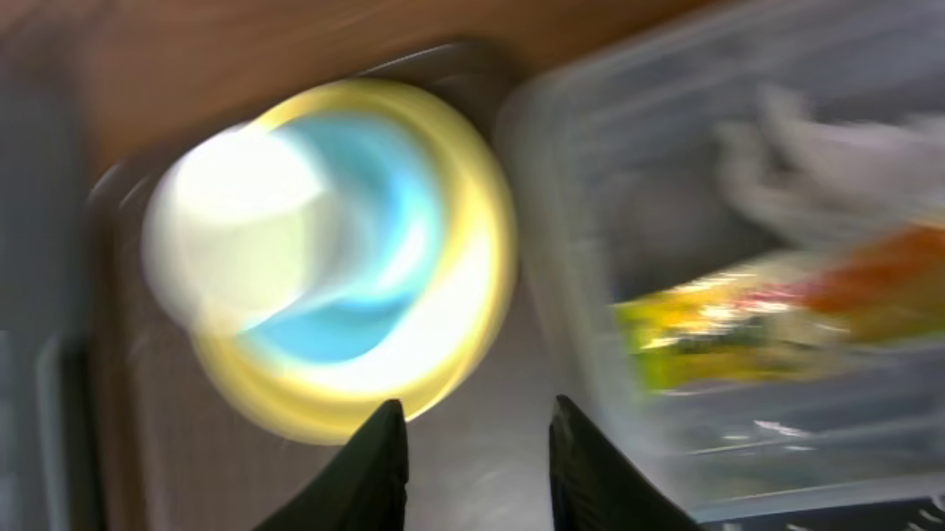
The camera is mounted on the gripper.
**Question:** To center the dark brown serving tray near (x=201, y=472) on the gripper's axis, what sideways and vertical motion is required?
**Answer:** You'd move 16.4 cm to the left and 16.6 cm down.

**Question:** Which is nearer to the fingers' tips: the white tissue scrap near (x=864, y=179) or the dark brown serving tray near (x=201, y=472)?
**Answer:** My pick is the white tissue scrap.

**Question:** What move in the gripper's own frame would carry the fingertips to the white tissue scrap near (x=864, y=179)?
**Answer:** Using the gripper's own axes, the move from the fingertips to the white tissue scrap near (x=864, y=179) is 14.7 cm to the right, 2.6 cm up and 10.3 cm forward.

